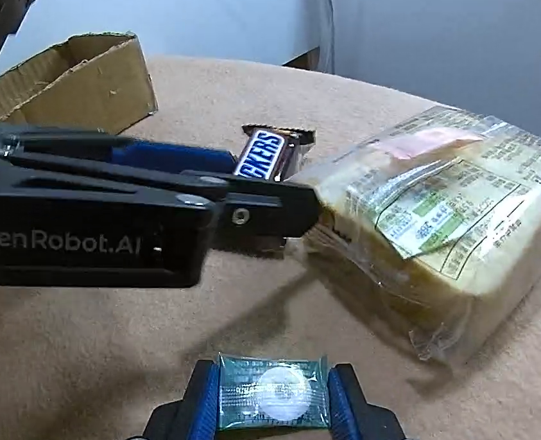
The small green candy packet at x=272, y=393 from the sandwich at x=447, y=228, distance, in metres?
0.075
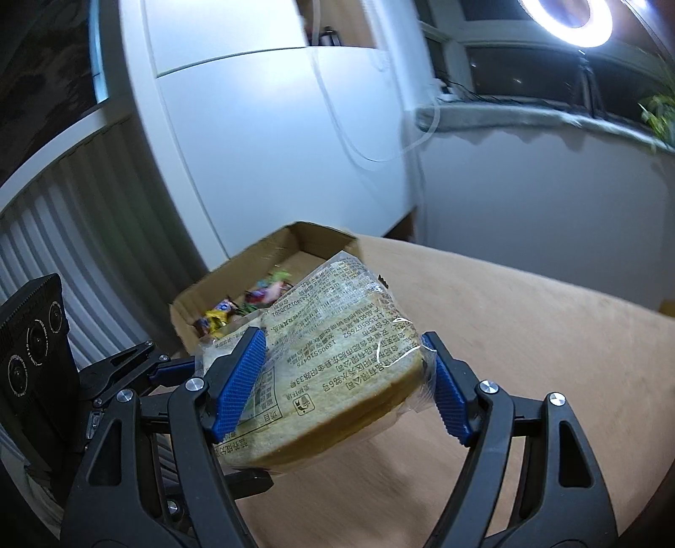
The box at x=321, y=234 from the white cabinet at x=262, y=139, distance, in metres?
0.195
